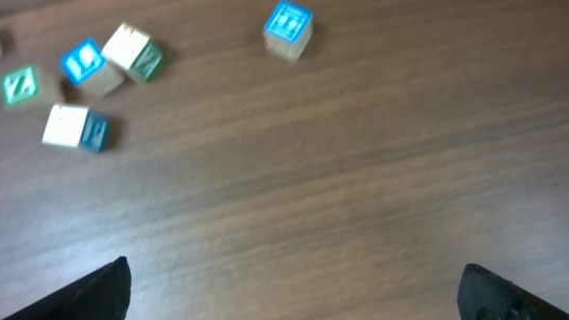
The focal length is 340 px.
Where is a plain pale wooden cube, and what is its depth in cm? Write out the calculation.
Pixel: (130, 51)
Opposite edges: (123, 69), (148, 35)
Apparent span = sqrt((148 - 123)^2 + (69 - 35)^2) = 42 px
True span: about 3.5 cm
Distance from the camera = focal length * true span / apparent span = 340 * 3.5 / 42 = 28.3 cm
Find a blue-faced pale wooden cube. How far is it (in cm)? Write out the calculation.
Pixel: (95, 77)
Opposite edges: (73, 85), (105, 59)
Apparent span = sqrt((105 - 73)^2 + (85 - 59)^2) = 41 px
True span: about 3.3 cm
Distance from the camera = focal length * true span / apparent span = 340 * 3.3 / 41 = 27.4 cm
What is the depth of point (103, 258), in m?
0.271
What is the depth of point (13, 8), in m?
0.330
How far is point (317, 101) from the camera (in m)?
0.297
